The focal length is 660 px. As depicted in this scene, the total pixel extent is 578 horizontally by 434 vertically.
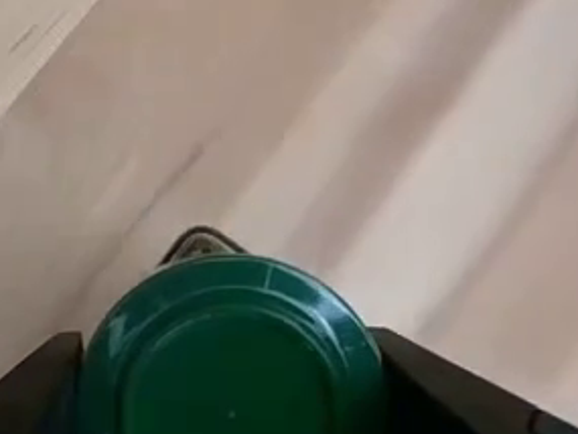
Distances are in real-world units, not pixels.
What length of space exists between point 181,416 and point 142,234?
0.554 ft

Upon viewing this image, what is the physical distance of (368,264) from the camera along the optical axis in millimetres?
266

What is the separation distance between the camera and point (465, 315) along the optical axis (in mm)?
271

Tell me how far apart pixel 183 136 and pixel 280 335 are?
0.182m

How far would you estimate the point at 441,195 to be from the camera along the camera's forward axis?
0.912 ft

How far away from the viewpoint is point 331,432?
88 millimetres

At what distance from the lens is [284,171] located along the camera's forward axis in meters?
0.265

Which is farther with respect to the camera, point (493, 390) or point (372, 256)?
point (372, 256)

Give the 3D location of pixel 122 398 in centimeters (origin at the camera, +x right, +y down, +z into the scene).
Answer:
(-2.2, 2.4, 8.4)

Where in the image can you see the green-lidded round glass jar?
(230, 412)

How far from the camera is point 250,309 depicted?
0.087 m

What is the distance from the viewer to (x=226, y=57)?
0.879 ft

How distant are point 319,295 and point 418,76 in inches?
8.32

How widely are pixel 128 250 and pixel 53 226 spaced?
3.0 centimetres

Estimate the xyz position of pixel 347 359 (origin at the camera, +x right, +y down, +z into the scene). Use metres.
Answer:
(0.007, 0.019, 0.090)

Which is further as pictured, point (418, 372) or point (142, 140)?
point (142, 140)

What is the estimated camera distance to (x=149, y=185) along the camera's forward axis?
0.251 m

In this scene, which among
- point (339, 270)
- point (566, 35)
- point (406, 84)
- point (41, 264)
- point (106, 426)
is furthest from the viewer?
point (566, 35)
